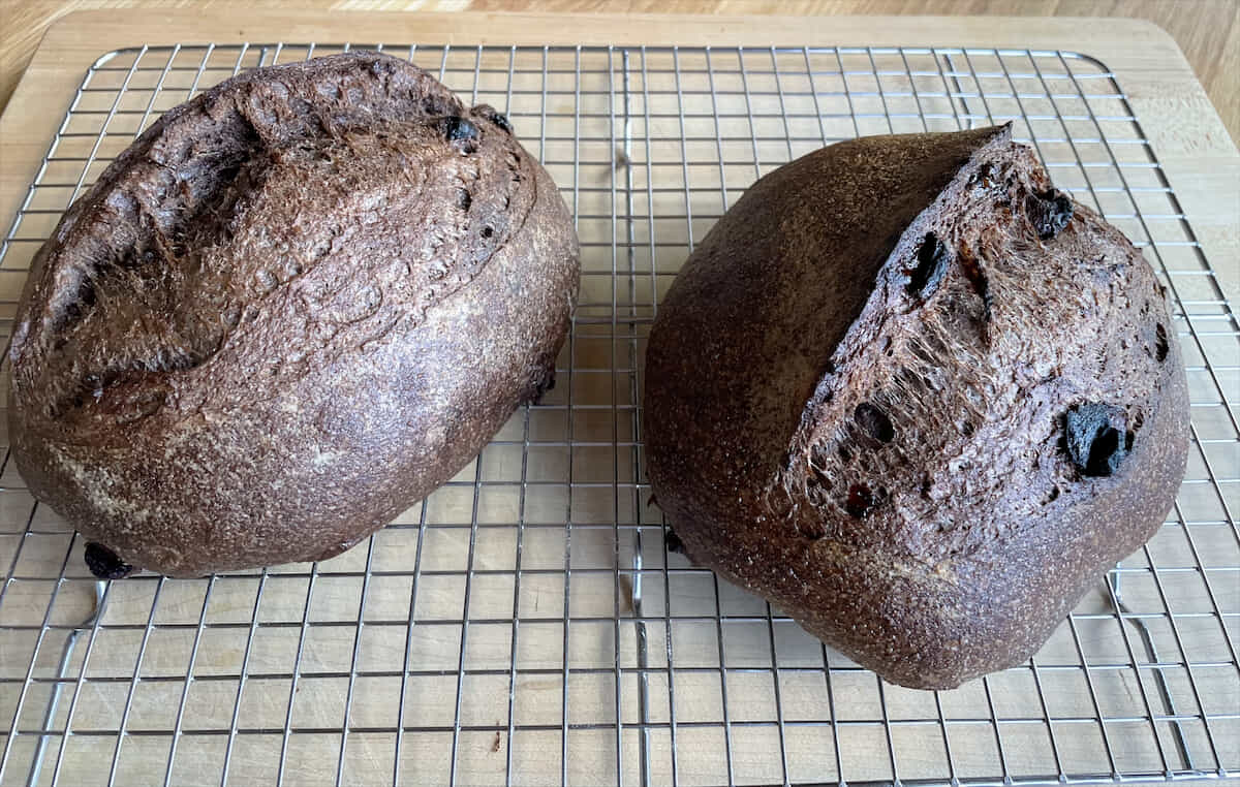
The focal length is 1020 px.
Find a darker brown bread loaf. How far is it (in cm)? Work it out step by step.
Position in the image: (286, 316)
Edges: (33, 490), (525, 153)
Apparent size = √((525 - 33)² + (490 - 153)²) = 596 px
Actual size ≈ 18.0 cm
Distance = focal length × actual size / apparent size = 1020 × 18.0 / 596 = 30.8 cm
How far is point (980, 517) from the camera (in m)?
0.29
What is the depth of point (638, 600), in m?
0.35
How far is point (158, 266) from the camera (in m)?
0.30
